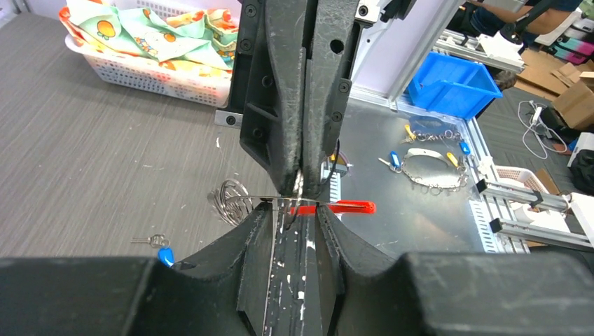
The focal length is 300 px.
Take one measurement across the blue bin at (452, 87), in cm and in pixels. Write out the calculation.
Actual span ~ 18.5 cm
Edge pixels: (449, 115), (462, 59)
Span in pixels = sqrt((462 - 449)**2 + (115 - 59)**2) = 57 px
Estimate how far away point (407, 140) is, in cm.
81.7
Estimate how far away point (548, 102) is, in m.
3.083
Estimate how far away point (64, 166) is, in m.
0.542
